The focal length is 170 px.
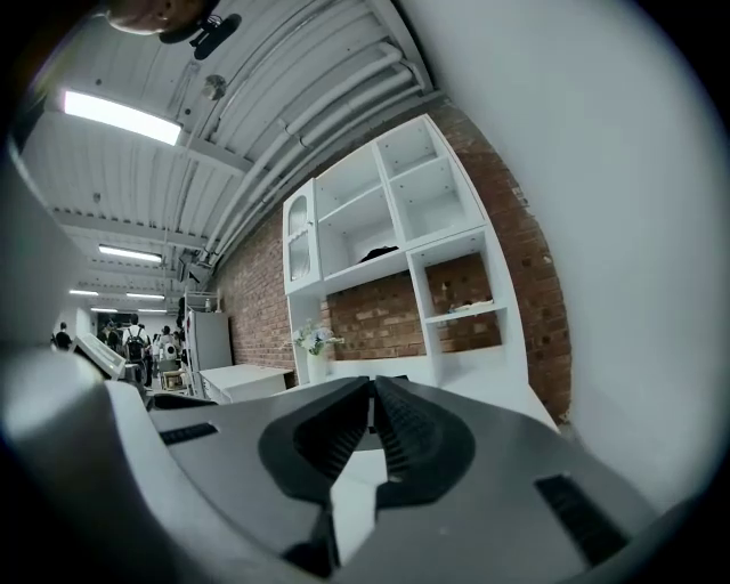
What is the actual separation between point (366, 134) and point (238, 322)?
8.618 ft

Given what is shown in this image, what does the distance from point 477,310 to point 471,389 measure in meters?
0.246

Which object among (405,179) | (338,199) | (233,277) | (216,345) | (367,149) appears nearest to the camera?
(405,179)

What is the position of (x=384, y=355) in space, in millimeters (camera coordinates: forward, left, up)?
(912, -95, -345)

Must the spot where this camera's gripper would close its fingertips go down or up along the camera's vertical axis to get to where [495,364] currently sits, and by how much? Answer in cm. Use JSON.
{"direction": "down", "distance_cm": 22.6}

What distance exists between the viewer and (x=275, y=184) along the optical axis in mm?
1538

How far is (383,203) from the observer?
76.4 centimetres

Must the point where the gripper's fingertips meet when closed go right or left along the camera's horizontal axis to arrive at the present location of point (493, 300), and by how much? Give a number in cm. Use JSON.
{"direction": "right", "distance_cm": 50.7}

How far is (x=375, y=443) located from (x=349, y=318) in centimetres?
78.7

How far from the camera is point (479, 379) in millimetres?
490

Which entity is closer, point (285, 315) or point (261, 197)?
point (285, 315)

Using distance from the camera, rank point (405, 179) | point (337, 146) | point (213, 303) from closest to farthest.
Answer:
point (405, 179) < point (337, 146) < point (213, 303)

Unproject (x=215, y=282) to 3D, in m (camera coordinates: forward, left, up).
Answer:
(3.021, 3.310, 0.222)

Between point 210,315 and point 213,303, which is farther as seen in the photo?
point 213,303

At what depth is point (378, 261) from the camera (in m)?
0.645

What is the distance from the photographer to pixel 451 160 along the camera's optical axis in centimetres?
51.2

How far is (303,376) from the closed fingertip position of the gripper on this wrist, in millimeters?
906

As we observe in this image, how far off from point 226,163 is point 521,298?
2.478 metres

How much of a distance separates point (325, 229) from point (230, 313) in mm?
2426

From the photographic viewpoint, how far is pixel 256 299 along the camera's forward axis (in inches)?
69.37

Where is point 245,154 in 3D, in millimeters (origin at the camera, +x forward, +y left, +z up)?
(1311, 1297, 1471)

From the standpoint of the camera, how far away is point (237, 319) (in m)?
2.066

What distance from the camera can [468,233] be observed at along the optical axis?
0.477 meters

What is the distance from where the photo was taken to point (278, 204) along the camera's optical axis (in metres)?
1.687

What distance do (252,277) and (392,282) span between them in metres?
1.787

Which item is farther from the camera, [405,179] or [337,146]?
[337,146]

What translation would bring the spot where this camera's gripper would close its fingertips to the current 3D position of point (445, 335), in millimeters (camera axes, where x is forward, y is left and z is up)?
(648, -371, -150)
